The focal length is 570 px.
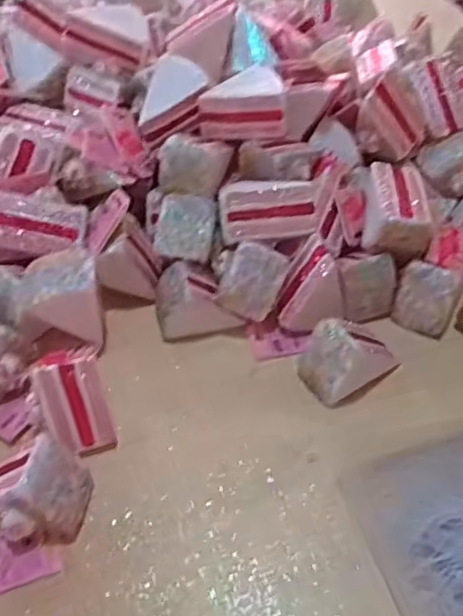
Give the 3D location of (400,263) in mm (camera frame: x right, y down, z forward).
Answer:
(181, -47, 610)

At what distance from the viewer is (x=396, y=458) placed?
1.563 ft

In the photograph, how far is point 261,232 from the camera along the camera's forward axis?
1.822 feet

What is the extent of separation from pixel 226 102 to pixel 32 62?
240 millimetres

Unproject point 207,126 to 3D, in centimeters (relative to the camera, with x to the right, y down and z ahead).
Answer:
(-2.4, -18.9, 61.2)

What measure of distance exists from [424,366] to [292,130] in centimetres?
31.0

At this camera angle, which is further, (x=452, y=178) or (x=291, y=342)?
(x=452, y=178)

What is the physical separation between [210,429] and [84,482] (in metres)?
0.132

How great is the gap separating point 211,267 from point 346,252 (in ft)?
0.476

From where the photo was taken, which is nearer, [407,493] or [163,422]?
[407,493]

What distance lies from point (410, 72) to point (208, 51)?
23.7cm

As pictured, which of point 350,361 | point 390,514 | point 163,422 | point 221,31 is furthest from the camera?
point 221,31

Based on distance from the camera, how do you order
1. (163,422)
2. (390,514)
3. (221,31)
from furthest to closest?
(221,31), (163,422), (390,514)

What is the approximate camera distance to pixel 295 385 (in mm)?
536

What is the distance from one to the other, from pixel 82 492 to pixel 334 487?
0.204 meters

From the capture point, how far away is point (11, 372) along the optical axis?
50.7cm

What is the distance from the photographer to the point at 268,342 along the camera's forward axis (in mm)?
562

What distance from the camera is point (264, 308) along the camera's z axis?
546 mm

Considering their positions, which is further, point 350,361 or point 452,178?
point 452,178

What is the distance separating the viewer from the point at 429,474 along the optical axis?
0.459m

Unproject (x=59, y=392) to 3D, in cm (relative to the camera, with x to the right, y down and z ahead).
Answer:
(-13.4, 6.6, 45.0)

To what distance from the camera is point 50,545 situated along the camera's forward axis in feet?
1.443

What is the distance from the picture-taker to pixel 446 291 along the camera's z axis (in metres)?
0.541
